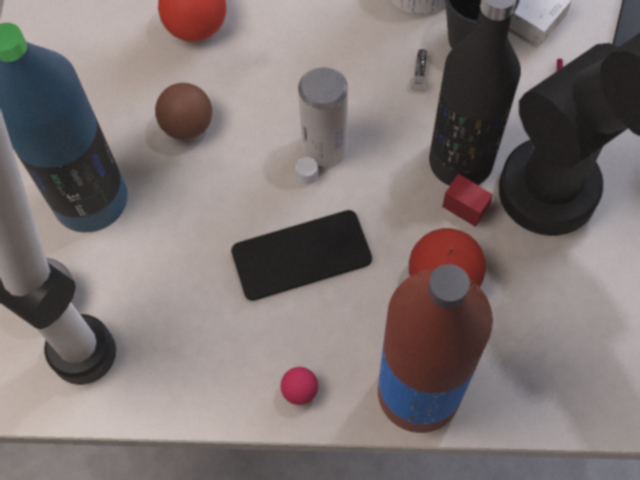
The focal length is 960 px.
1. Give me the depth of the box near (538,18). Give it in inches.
Close to 46.1 inches.
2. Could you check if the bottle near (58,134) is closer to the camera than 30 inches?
No
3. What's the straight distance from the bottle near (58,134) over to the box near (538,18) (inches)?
Roughly 23.6 inches.
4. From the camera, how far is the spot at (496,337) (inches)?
The spot at (496,337) sits about 40.8 inches away.
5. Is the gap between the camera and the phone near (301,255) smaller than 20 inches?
No
